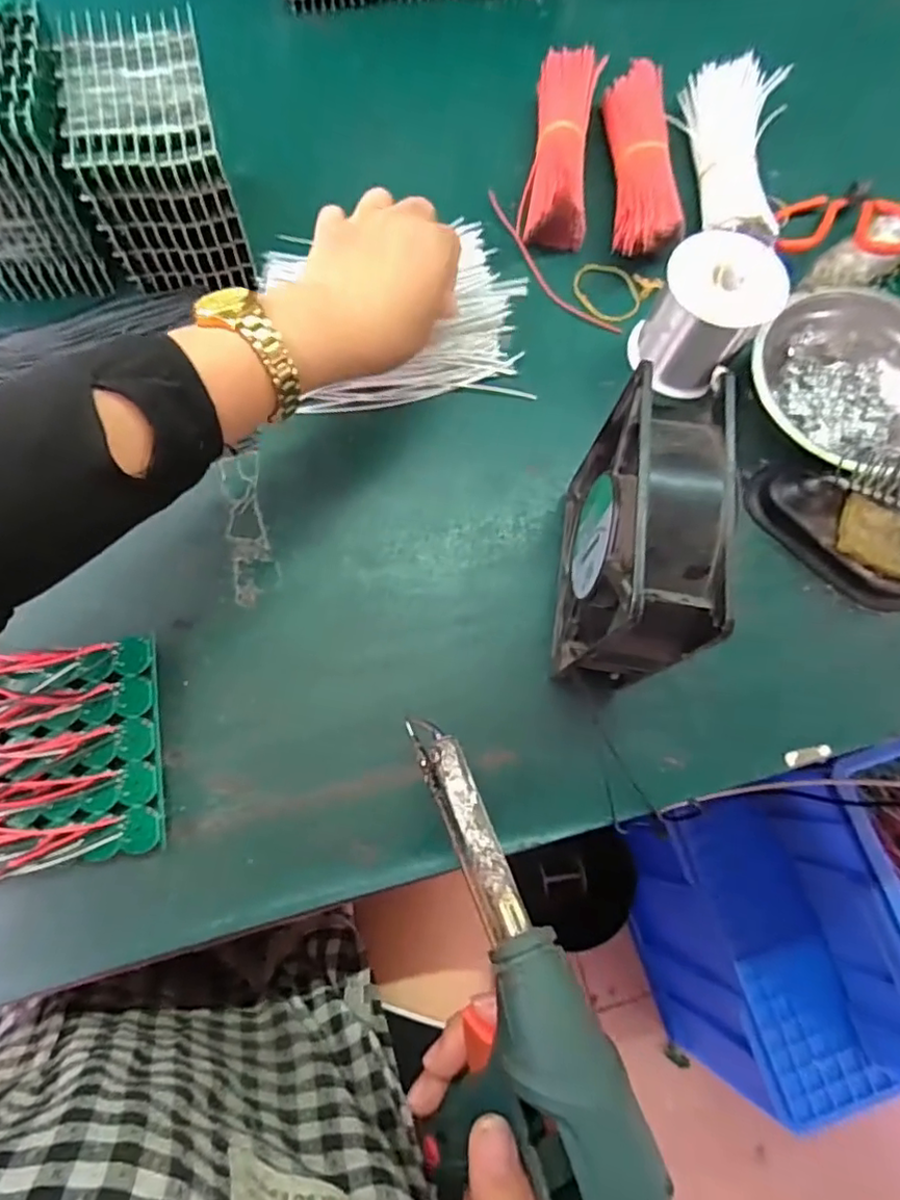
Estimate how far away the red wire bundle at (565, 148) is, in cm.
43.2
